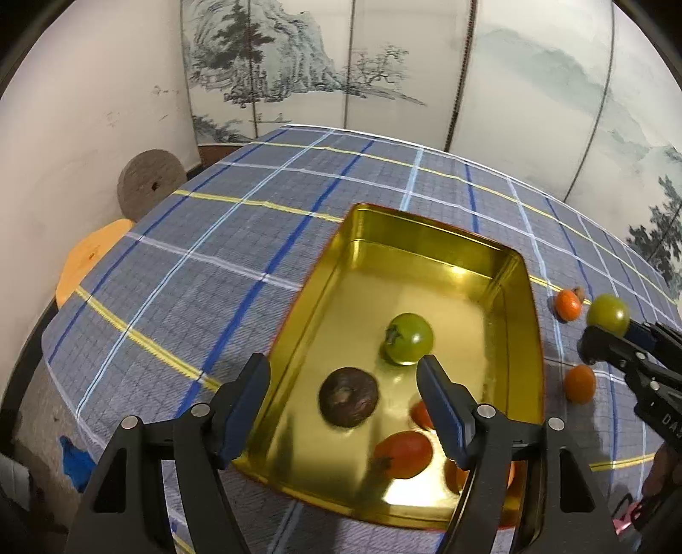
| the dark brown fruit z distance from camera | 14.6 cm |
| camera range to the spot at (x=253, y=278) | 23.5 cm |
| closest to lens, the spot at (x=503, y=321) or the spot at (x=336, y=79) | the spot at (x=503, y=321) |
